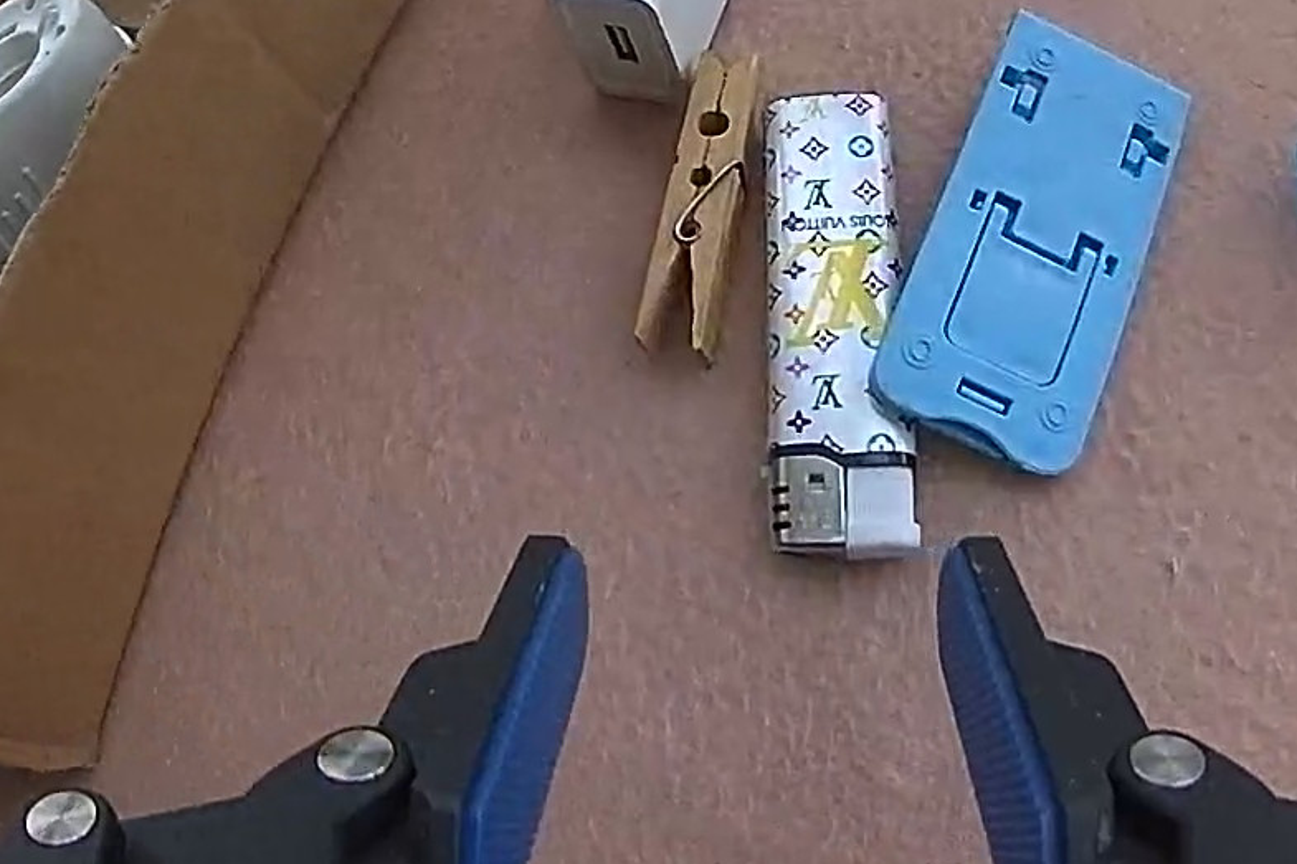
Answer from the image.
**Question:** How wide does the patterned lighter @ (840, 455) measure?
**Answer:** 0.7 inches.

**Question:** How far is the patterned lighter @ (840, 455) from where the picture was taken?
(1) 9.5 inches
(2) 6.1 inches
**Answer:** (2) 6.1 inches

